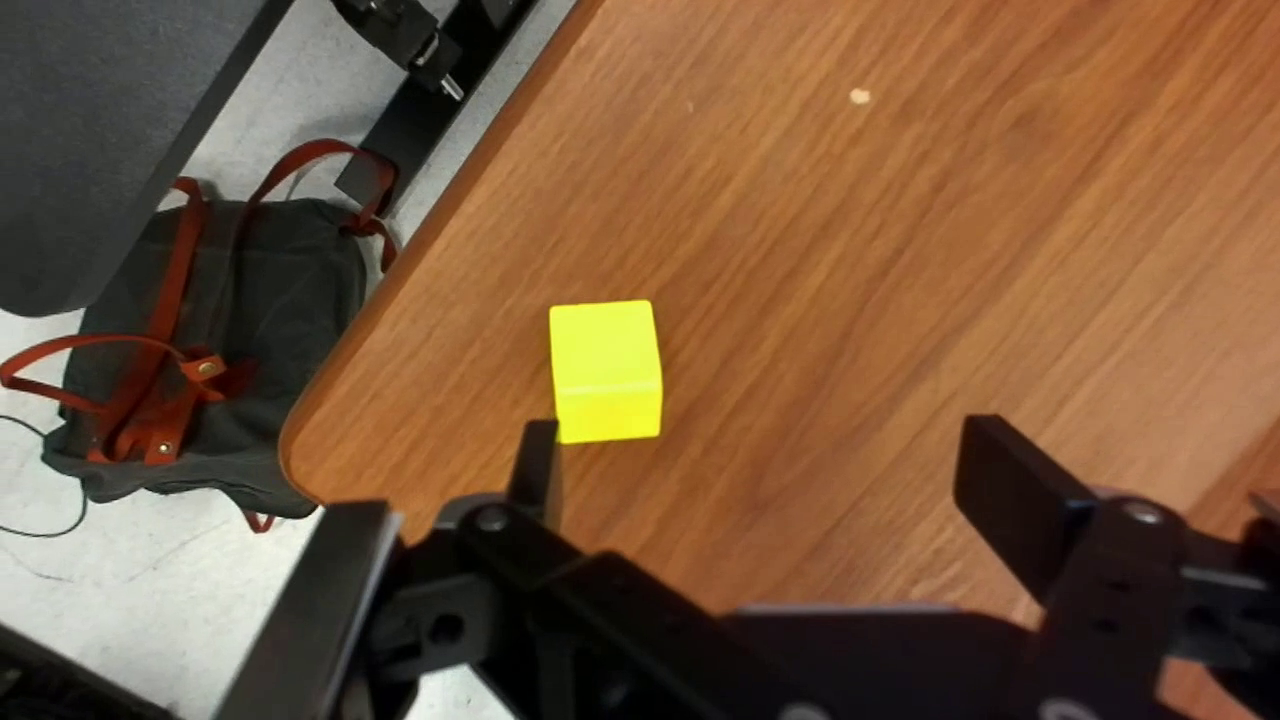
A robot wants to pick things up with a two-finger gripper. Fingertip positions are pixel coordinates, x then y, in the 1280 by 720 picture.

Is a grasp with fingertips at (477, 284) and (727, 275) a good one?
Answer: No

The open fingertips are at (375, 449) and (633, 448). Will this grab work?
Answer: No

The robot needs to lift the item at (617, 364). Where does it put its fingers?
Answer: [[515, 374], [694, 367]]

